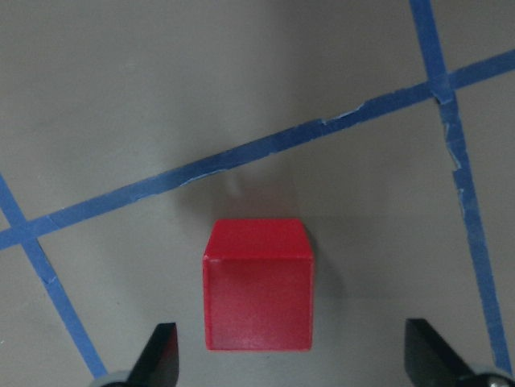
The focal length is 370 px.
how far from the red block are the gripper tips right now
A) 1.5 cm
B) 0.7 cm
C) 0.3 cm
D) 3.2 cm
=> D
